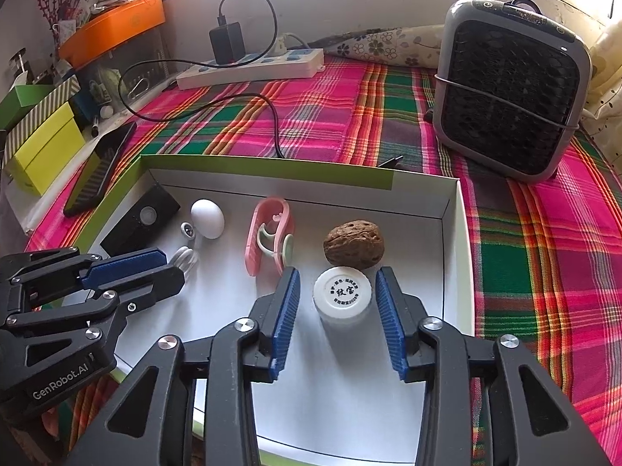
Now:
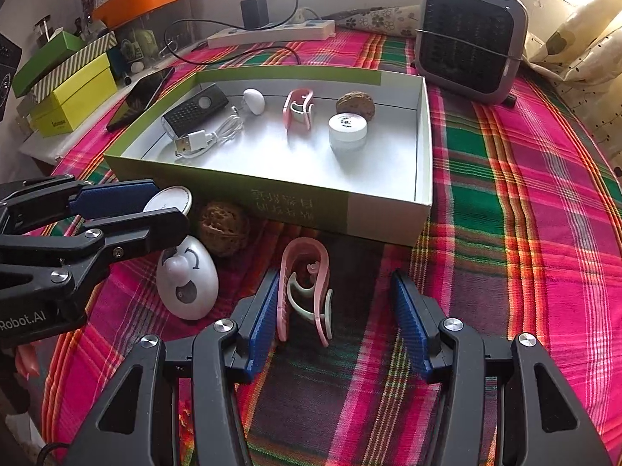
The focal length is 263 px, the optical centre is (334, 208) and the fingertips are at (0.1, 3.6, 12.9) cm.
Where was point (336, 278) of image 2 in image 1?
out of view
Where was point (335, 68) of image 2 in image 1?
[322, 160]
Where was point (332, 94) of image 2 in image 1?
[320, 198]
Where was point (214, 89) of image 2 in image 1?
[160, 192]
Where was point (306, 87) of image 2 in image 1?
[280, 195]
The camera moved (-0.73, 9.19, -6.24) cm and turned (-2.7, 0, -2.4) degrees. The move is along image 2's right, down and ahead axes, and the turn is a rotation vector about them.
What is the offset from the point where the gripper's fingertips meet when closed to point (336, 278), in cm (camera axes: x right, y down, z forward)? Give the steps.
Match in image 1: out of view, so can't triangulate
Depth: about 12.8 cm
Right of the camera = (x - centre x) * depth / focal length = (336 - 334) * 12.8 / 263 = 0.1 cm
Down from the camera = (y - centre y) * depth / focal length = (278 - 208) * 12.8 / 263 = 3.4 cm
Offset = (right, down, depth) - fingertips = (0.1, 3.4, 12.8) - (0.1, 3.6, 12.9) = (0.0, -0.2, -0.1) cm
Between the fingers? yes
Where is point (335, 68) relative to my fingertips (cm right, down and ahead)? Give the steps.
Match in image 1: (322, 160)
Lens distortion: too large to triangulate
Depth: about 20.8 cm
Right of the camera: about 0.0 cm
Down from the camera: about -12.4 cm
Offset = (right, down, depth) - fingertips = (0.0, -12.4, 20.8) - (0.1, 3.6, 12.9) = (-0.1, -16.0, 7.9) cm
Between the fingers? no
